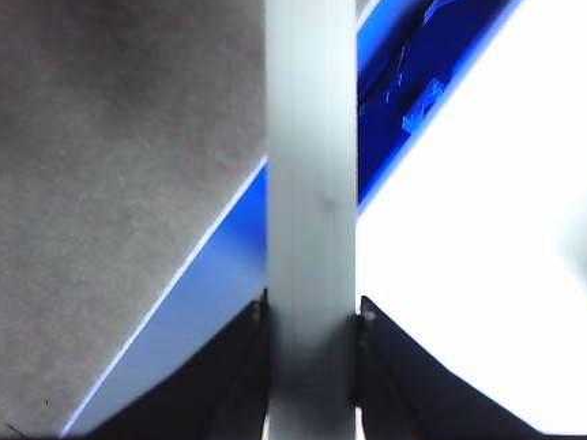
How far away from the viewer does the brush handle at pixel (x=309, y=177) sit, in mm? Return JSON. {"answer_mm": 110}
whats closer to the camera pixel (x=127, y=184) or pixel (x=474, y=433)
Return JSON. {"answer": "pixel (x=474, y=433)"}
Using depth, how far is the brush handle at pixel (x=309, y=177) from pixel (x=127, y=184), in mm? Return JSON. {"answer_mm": 178}
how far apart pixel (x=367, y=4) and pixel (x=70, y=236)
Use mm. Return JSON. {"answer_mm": 162}
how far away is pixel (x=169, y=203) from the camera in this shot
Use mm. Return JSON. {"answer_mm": 272}
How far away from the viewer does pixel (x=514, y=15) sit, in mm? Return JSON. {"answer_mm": 255}
